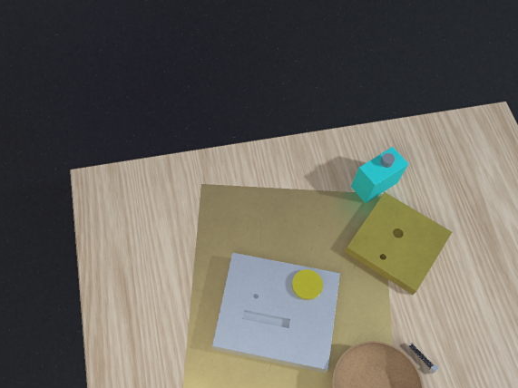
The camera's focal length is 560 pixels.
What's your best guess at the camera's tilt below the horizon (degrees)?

around 62°

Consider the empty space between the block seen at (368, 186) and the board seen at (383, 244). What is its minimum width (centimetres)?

around 0.5 centimeters

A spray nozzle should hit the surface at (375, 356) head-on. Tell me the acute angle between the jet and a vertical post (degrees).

around 39°

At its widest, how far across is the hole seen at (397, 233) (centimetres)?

around 1.5 centimeters

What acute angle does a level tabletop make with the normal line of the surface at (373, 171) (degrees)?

around 90°

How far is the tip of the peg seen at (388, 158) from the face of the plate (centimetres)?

around 1.2 centimeters

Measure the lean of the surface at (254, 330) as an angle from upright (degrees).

around 90°

